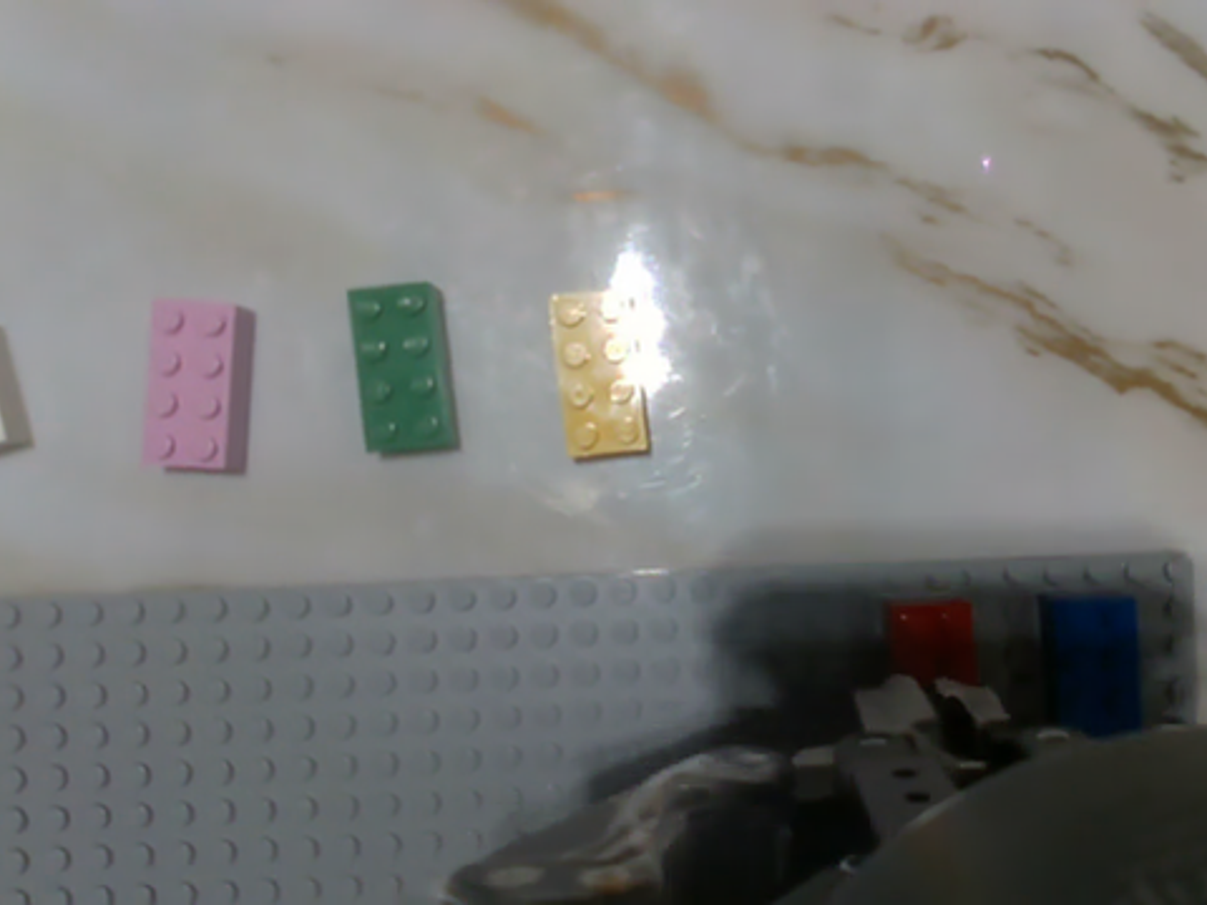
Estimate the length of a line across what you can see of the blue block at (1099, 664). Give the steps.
Real span: about 1.7 cm
Opposite edges: (1046, 667), (1139, 663)
Span in pixels = sqrt((1139 - 1046)^2 + (667 - 663)^2) = 93 px
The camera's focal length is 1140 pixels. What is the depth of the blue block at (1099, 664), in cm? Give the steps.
Depth = focal length * real span / span in pixels = 1140 * 1.7 / 93 = 20.8 cm
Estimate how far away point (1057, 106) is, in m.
0.23
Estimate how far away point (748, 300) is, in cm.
23.1
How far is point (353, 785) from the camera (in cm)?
22.5
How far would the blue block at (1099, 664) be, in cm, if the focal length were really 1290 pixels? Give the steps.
Depth = focal length * real span / span in pixels = 1290 * 1.7 / 93 = 23.6 cm
